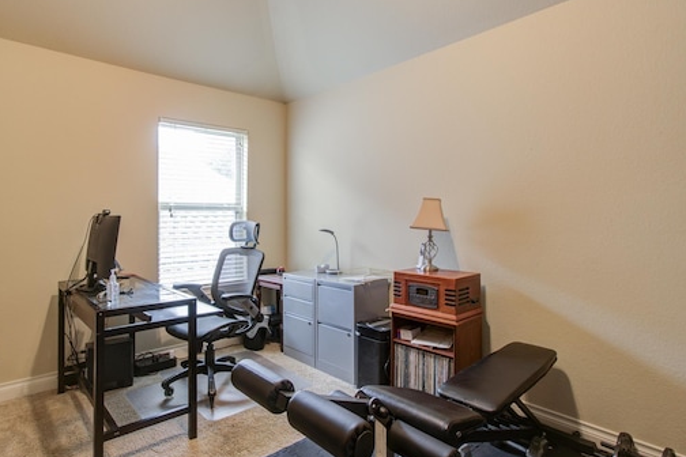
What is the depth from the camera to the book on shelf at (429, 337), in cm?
251.2
